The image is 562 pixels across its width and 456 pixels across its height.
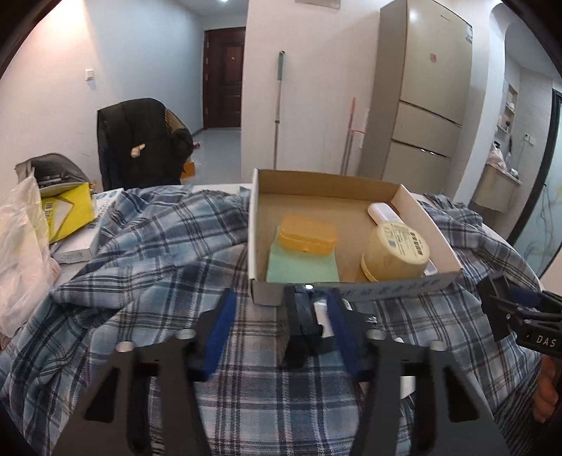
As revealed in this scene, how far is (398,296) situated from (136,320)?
25.3 cm

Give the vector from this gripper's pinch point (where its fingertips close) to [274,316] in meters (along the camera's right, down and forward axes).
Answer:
(-0.005, 0.034, 0.048)

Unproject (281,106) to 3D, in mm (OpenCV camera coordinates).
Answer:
(9, -925, 1338)

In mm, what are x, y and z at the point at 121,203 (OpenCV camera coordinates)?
(-223, -46, 241)

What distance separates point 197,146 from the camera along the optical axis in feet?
9.06

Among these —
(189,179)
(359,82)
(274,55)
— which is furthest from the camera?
(189,179)

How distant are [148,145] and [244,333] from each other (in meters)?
1.28

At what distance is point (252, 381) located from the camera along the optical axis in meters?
0.13

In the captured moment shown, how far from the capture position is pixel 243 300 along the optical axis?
18.9cm

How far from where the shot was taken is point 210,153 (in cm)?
258.9

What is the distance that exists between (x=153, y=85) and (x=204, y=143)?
1297mm

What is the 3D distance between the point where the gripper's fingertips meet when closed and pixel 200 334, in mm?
65

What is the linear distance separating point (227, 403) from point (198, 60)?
14.456 ft

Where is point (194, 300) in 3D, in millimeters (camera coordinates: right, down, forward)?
(-79, 58, 183)

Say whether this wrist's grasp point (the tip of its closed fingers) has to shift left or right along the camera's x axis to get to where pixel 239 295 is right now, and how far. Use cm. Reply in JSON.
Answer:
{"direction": "left", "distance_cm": 3.8}

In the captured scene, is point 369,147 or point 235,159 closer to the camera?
point 369,147

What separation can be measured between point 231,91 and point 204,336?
425.9 cm

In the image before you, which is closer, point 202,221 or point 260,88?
point 202,221

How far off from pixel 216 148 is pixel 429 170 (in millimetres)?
2610

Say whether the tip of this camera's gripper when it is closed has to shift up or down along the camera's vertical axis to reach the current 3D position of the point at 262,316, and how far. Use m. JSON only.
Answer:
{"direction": "down", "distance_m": 0.034}

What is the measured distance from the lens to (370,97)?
4.080 ft

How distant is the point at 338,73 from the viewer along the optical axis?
115.5cm

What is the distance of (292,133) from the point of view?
1.46 meters

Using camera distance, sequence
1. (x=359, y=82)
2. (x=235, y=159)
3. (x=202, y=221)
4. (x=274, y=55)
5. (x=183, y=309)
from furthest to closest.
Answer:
(x=235, y=159) > (x=359, y=82) > (x=274, y=55) > (x=202, y=221) > (x=183, y=309)

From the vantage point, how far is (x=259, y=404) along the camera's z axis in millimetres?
118

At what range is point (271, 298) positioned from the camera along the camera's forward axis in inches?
6.72

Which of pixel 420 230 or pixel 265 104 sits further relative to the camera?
pixel 265 104
